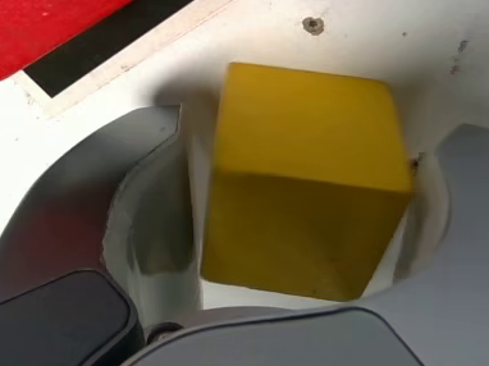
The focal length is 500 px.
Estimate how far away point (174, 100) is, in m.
0.14
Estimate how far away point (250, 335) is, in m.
0.06
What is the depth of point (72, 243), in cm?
8.0
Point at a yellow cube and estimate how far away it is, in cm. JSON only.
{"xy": [311, 181], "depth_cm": 9.7}
